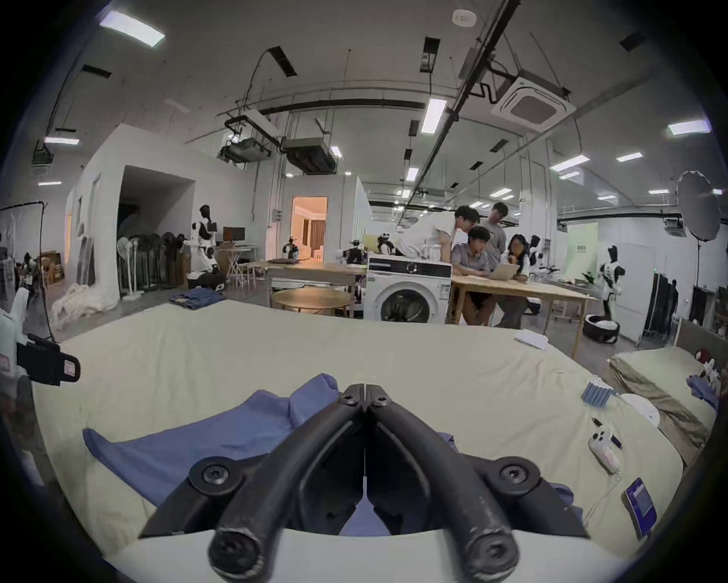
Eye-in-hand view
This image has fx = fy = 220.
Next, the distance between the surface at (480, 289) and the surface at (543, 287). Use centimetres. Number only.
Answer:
98.7
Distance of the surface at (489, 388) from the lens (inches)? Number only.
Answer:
18.6
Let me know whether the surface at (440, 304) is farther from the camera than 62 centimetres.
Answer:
yep
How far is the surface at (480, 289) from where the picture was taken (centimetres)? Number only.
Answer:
140.1
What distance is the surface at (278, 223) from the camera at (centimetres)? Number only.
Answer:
608.6
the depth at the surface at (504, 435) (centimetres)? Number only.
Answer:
30.8
